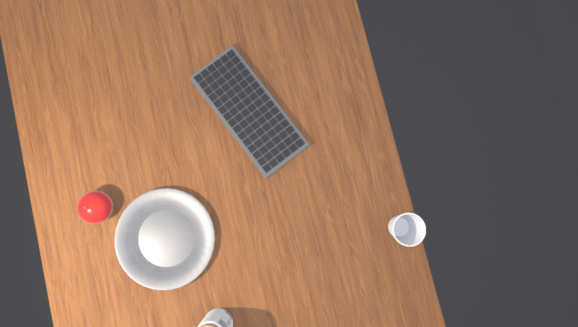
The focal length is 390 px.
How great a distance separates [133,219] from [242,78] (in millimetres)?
409

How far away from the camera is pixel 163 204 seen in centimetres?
88.9

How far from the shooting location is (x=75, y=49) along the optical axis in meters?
0.93

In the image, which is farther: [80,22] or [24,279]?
[24,279]

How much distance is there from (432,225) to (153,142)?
43.14 inches

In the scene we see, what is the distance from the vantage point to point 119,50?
932mm

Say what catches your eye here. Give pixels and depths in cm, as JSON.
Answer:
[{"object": "plate", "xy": [164, 239], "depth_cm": 88.6}, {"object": "cup", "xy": [407, 229], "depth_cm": 88.1}, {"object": "keyboard", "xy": [249, 112], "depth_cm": 90.0}]

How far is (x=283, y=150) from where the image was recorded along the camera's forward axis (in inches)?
35.07

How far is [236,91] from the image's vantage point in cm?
90.2

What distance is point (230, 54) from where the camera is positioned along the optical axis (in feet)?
2.99

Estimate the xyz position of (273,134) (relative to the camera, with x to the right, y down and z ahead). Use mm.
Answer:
(-35, -67, 891)

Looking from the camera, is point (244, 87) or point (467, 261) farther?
point (467, 261)

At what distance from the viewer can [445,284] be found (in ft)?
4.87

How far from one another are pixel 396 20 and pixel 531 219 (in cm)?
94.8

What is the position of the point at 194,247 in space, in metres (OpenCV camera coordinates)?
(-0.215, 0.192, 0.882)

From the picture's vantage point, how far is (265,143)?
893mm

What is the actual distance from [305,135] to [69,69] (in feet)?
1.93

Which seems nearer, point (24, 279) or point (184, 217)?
point (184, 217)
